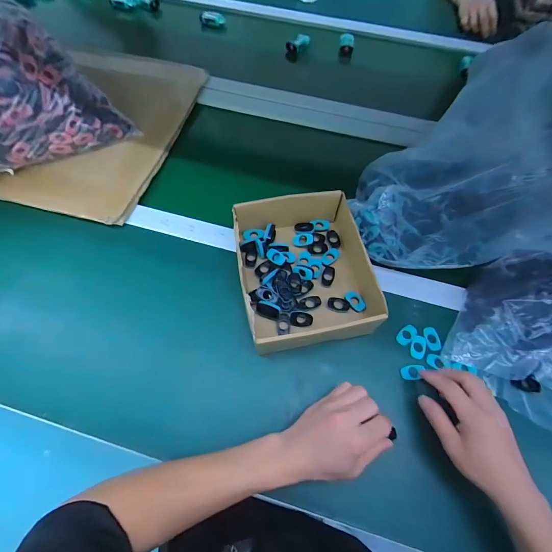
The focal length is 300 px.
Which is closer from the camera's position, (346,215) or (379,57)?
(346,215)

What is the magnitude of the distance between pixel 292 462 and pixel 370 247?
0.305 m

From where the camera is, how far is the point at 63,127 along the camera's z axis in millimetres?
510

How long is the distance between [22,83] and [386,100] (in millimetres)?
786

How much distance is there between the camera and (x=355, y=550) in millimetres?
400

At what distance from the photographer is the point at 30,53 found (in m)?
0.458

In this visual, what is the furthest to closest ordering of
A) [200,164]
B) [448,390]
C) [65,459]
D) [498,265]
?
1. [65,459]
2. [200,164]
3. [498,265]
4. [448,390]

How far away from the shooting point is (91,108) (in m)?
0.525

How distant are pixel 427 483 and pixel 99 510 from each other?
1.225ft

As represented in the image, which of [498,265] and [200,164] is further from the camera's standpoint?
[200,164]

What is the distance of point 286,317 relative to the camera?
427 millimetres

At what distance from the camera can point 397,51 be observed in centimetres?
74.3

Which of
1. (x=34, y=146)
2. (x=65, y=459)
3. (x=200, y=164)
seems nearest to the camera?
(x=34, y=146)

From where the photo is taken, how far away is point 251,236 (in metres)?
0.495

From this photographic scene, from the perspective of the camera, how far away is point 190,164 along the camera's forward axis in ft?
2.424

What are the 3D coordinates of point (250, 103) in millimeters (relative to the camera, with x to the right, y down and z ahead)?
(-57, -387, 680)

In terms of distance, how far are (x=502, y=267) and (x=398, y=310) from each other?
6.70 inches

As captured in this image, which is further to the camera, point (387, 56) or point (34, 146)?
point (387, 56)

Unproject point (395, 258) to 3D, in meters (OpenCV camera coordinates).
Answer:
(0.170, -0.024, 0.429)

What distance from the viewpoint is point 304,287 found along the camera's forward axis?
0.447 metres

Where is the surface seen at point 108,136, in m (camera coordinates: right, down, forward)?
(-0.315, -0.262, 0.569)

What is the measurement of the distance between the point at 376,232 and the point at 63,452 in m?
1.208

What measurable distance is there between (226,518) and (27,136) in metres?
0.646
